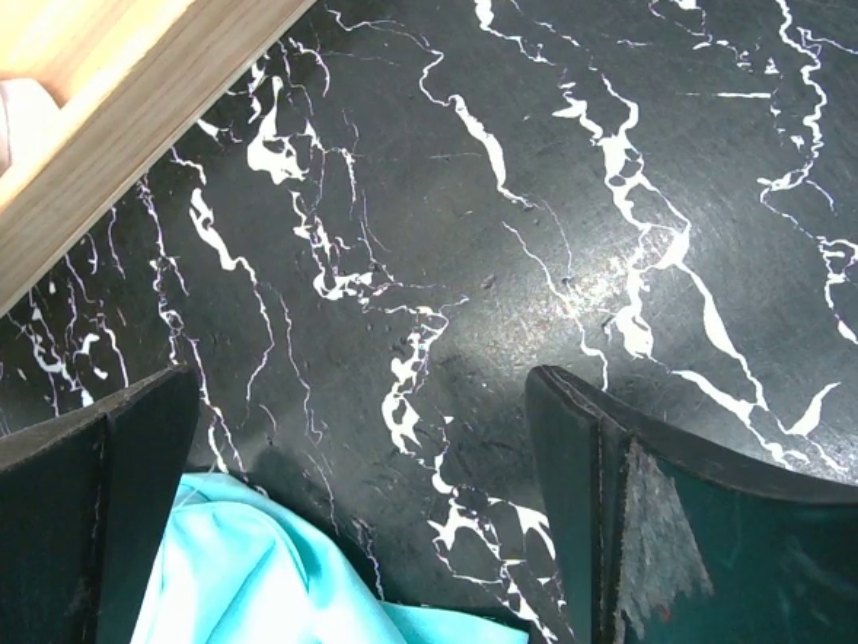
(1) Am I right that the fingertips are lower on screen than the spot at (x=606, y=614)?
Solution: no
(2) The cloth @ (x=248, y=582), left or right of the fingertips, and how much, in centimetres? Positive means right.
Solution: -5.7
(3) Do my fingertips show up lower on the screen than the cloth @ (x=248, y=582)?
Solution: no
